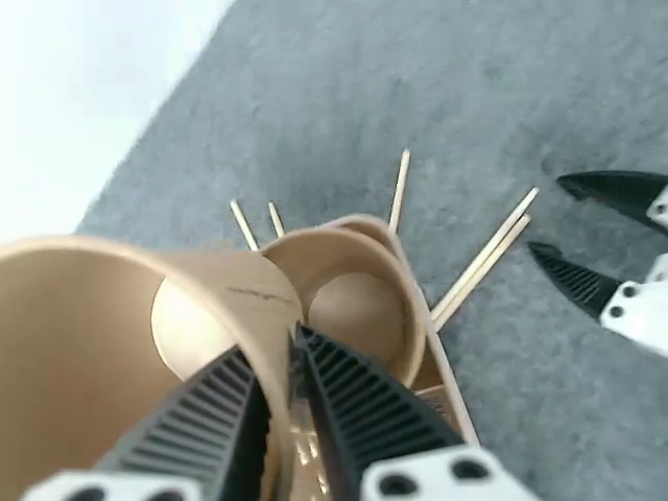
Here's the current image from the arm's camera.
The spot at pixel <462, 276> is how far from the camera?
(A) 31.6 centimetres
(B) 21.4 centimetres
(A)
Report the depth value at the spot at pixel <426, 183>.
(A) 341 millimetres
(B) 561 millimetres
(A)
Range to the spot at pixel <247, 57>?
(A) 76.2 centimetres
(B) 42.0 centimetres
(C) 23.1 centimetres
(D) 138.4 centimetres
(B)
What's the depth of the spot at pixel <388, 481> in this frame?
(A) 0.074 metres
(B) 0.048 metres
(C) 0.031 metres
(A)
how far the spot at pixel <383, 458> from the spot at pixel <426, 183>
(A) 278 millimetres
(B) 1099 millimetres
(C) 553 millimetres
(A)
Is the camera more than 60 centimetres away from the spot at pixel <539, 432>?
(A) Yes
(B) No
(B)
